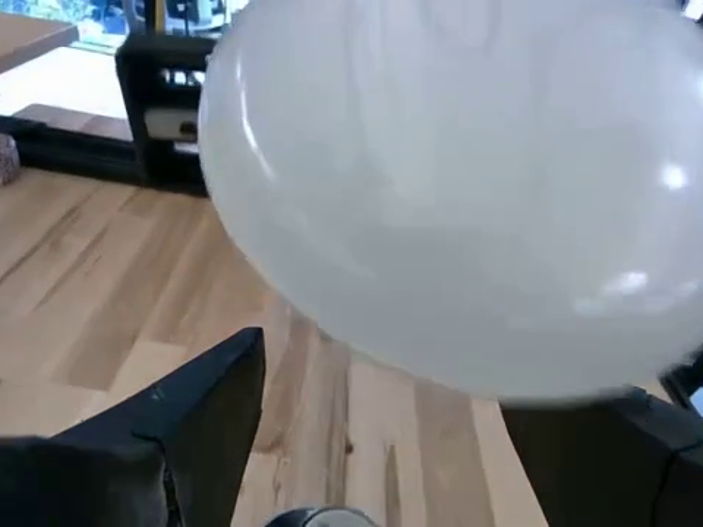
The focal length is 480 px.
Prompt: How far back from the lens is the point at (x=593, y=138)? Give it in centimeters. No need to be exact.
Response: 7

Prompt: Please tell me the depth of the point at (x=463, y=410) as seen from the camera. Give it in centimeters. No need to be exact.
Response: 37

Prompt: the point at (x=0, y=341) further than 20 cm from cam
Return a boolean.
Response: true

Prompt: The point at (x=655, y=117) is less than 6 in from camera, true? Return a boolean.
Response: true

